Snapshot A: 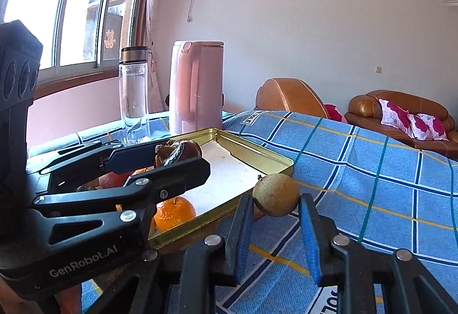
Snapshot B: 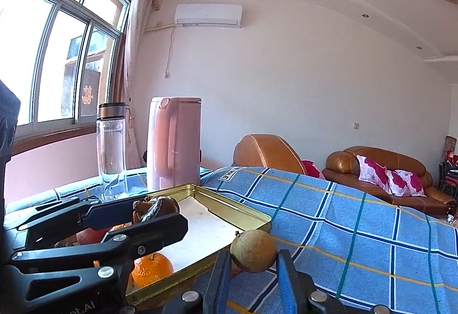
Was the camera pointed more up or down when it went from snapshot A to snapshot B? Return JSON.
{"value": "up"}
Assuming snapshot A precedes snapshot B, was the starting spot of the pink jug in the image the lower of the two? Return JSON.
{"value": "no"}
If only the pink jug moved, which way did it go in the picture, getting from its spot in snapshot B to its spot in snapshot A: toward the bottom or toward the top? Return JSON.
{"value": "toward the top"}
